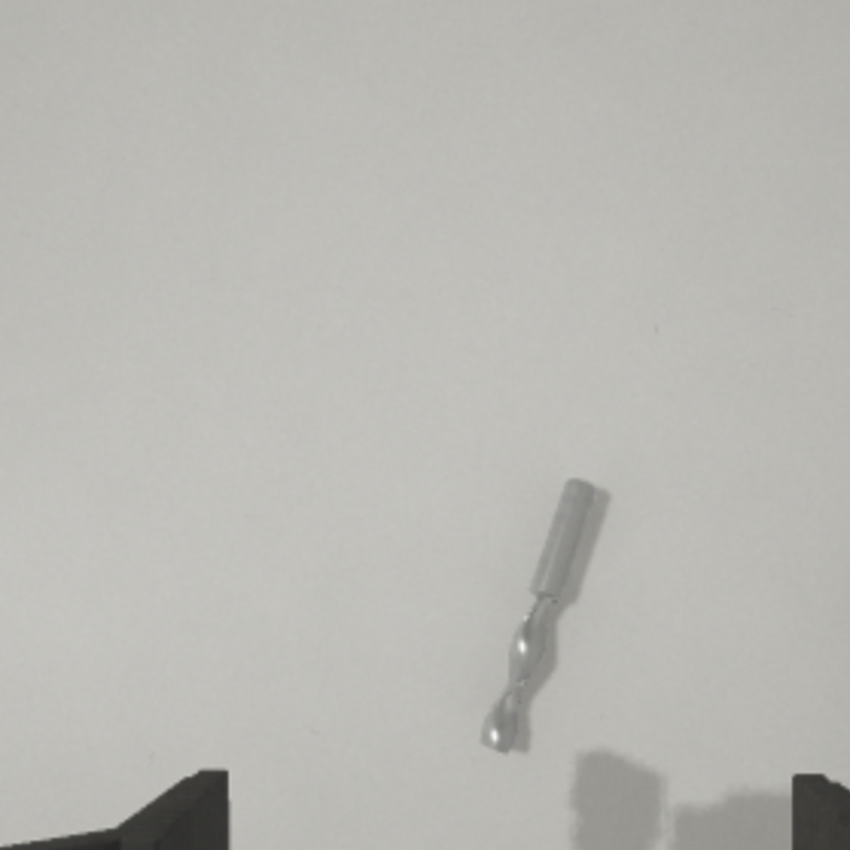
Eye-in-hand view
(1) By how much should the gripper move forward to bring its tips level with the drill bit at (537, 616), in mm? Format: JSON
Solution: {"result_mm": 114}
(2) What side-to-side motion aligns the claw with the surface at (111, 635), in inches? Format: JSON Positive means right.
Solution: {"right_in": -5.1}
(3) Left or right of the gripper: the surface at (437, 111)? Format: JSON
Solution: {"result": "left"}
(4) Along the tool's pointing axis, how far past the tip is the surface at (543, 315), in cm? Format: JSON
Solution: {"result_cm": 14.9}
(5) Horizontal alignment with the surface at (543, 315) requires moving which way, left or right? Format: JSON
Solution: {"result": "right"}
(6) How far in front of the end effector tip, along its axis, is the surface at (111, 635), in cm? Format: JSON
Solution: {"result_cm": 11.0}
